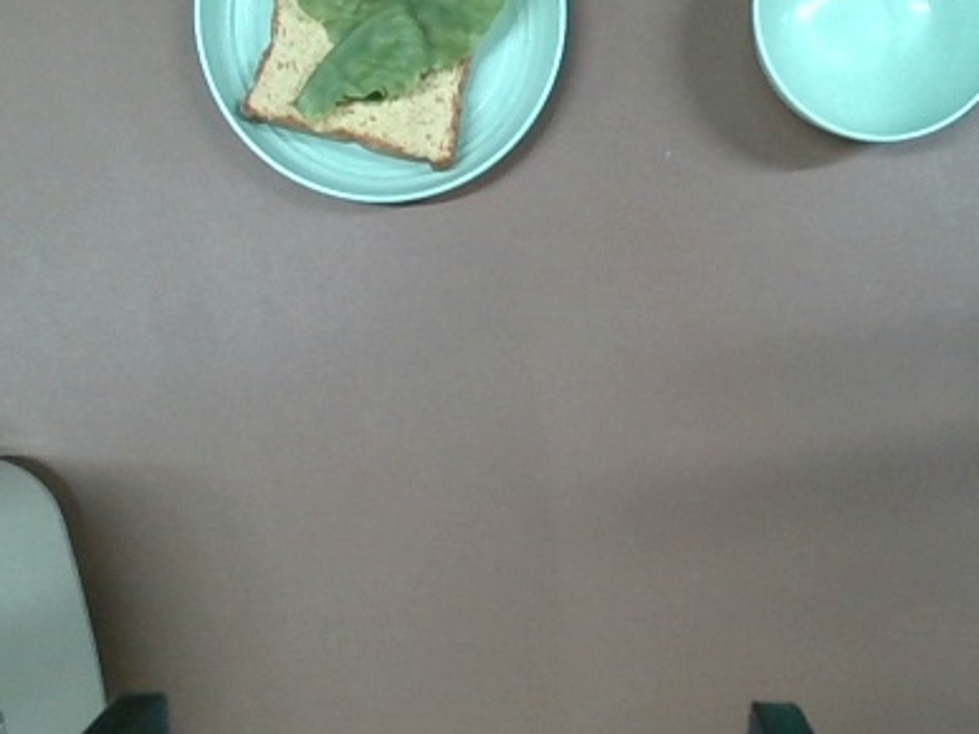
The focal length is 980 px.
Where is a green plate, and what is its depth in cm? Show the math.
Position in the image: (522, 51)
Edges: (196, 12), (565, 12)
Size in the image = 565 - 196 = 369 px
True size ~ 20.0 cm
Distance = focal length * true size / size in the image = 980 * 20.0 / 369 = 53.1 cm
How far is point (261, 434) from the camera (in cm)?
56.2
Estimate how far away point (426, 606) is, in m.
0.57
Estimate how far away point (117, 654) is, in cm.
57.3
